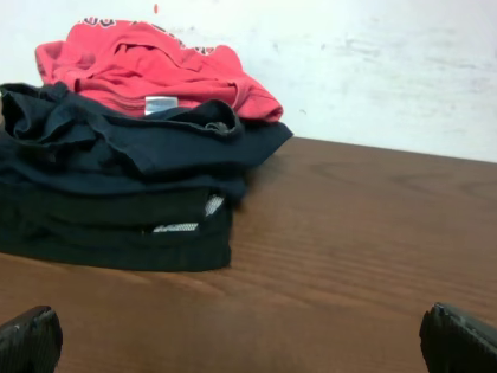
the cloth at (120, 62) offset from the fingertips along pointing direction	0.356 meters
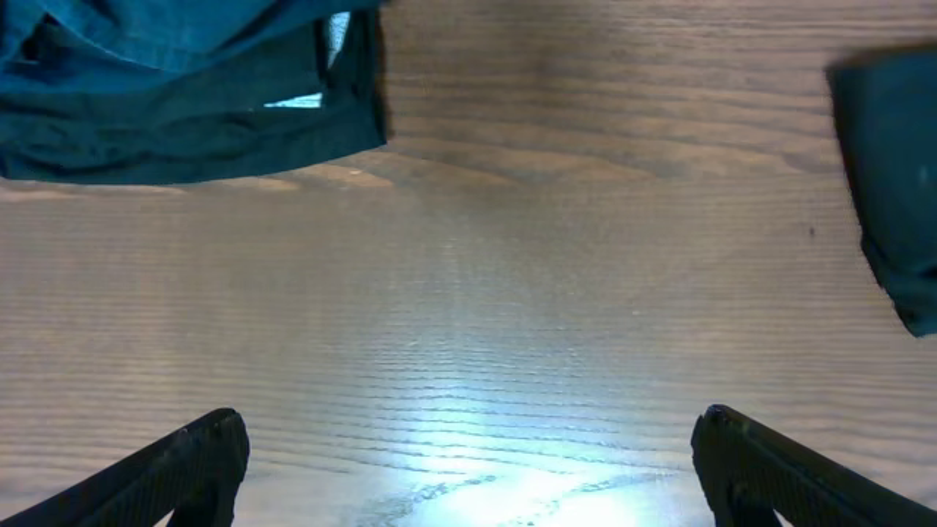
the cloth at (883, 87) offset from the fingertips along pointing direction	0.217 meters
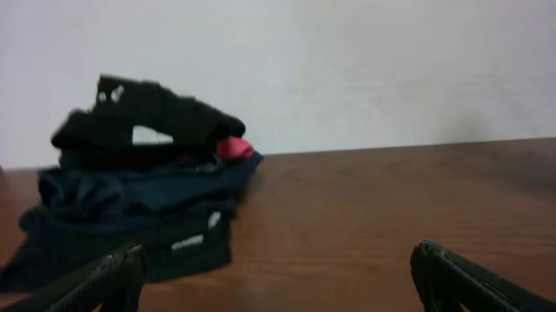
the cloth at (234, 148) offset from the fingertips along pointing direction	0.316 meters
